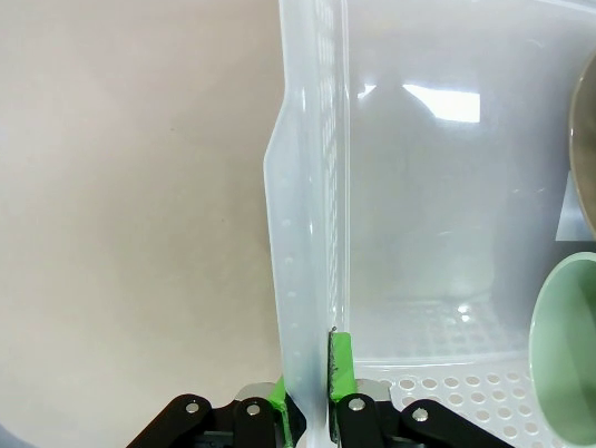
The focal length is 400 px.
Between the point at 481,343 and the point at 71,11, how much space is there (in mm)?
300

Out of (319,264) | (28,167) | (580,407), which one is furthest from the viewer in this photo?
(28,167)

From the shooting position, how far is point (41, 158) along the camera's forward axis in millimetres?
214

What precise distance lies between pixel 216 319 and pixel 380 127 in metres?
0.144

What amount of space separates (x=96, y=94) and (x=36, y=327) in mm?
204

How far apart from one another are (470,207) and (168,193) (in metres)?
0.155

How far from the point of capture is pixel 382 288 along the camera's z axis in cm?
20.7

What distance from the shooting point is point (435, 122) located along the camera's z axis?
17.0cm

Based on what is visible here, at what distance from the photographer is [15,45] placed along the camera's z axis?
0.615 feet

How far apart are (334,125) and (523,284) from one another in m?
0.133

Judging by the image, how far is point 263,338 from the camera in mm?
233

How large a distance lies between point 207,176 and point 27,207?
0.141 metres

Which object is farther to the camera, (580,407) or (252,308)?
(252,308)

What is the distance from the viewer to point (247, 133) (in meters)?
0.187

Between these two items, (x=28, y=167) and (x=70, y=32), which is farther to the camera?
(x=28, y=167)

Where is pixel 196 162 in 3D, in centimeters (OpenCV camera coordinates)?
(-5.1, -3.1, 19.7)

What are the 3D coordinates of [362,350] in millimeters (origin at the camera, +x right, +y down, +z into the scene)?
(37, 73, 222)

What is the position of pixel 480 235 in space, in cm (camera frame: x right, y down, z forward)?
(9.2, 0.5, 19.0)

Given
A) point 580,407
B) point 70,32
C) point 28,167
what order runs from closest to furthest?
1. point 580,407
2. point 70,32
3. point 28,167

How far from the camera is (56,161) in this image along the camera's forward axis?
0.212m

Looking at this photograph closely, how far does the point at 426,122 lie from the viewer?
0.560ft

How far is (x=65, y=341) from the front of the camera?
0.273 m
